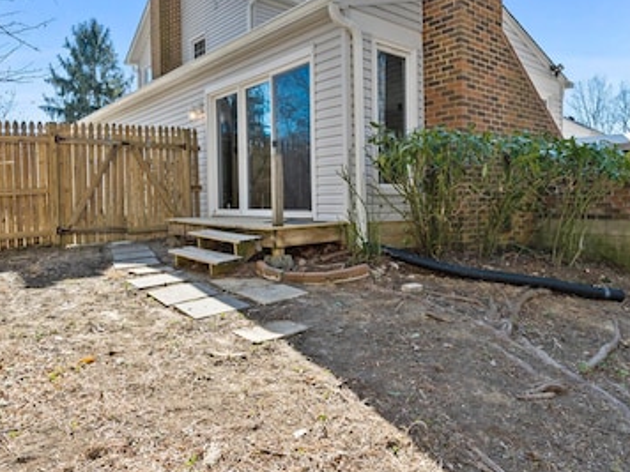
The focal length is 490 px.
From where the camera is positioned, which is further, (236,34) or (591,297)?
(236,34)

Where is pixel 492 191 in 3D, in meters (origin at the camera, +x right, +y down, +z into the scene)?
(1.97, -0.49, 5.24)

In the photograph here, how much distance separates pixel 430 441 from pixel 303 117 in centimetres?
480

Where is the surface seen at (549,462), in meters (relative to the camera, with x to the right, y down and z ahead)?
(1.01, 0.96, 2.10)

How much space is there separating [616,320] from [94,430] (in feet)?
12.5

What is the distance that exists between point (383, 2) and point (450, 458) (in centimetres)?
485

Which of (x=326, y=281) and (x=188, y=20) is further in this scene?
(x=188, y=20)

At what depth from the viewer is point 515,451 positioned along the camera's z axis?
7.06ft

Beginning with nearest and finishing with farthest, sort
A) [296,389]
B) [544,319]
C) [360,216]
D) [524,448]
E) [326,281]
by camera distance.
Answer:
[524,448], [296,389], [544,319], [326,281], [360,216]

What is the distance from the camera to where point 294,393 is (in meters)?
2.55

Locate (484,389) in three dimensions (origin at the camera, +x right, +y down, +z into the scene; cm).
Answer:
(93, 83, 267)

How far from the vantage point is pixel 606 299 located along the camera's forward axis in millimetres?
4420

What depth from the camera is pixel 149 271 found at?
5.37m

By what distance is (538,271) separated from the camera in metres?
5.07

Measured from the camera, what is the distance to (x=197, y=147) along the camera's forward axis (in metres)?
8.55

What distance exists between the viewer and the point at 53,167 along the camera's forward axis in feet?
24.2

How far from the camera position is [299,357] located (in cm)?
298

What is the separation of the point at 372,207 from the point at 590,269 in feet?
8.42

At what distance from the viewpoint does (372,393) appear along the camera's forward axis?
257 centimetres

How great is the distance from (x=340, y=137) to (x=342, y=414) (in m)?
3.67

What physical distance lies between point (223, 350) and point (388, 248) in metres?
2.61

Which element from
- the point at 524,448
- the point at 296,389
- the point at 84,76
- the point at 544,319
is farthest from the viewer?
the point at 84,76

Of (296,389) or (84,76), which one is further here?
(84,76)
